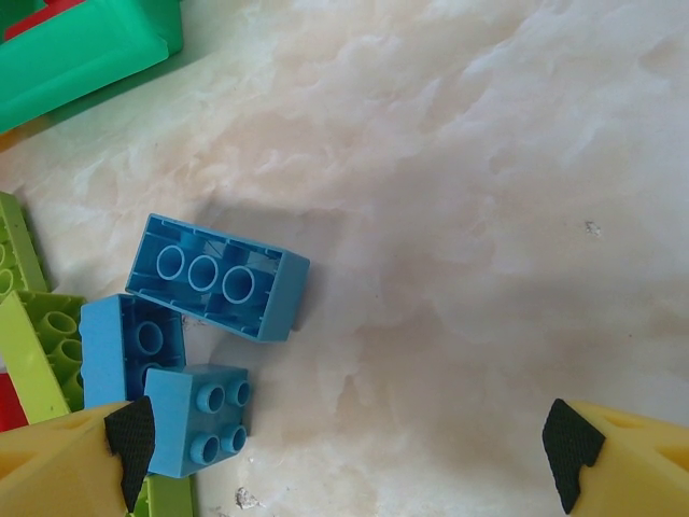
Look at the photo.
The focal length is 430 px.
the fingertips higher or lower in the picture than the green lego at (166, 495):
higher
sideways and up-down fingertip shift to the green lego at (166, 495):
6.3 centimeters to the left / 6.4 centimeters down
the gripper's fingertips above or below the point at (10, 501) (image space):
above
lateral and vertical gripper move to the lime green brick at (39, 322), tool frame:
12.8 centimeters to the left / 2.6 centimeters down
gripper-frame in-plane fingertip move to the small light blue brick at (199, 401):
4.7 centimeters to the left / 2.6 centimeters down
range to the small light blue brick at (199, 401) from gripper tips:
6.3 centimeters
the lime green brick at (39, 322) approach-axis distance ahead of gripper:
7.8 centimeters
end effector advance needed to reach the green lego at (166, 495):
2.8 centimeters
